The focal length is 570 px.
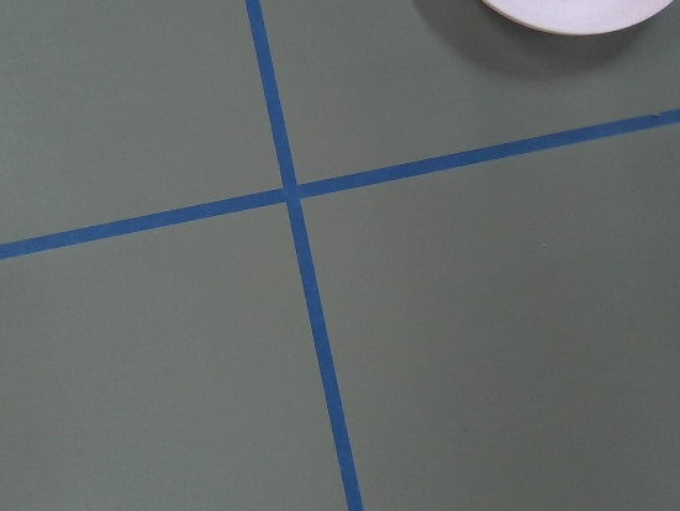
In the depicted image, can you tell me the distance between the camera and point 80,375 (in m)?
0.398

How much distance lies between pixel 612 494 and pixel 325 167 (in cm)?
30.4

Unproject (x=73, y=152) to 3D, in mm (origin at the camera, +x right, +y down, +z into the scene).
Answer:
(-191, -74, 409)

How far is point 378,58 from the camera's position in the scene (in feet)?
1.368

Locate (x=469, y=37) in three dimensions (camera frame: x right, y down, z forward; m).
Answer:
(0.095, -0.161, 0.419)

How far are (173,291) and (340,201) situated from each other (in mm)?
134

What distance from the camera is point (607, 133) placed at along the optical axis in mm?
417

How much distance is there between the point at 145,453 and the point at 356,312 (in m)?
0.174

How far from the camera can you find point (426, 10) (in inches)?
16.54

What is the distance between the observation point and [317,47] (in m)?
0.417

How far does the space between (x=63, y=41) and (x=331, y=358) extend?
0.988 feet

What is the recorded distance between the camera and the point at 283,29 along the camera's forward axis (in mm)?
417

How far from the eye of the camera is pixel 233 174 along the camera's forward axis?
0.410 meters

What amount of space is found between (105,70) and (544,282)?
351mm

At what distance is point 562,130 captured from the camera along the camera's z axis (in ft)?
1.365

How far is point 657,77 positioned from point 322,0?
0.831 feet

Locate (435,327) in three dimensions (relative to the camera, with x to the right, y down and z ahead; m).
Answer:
(0.067, 0.051, 0.405)

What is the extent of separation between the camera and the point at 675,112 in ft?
1.373
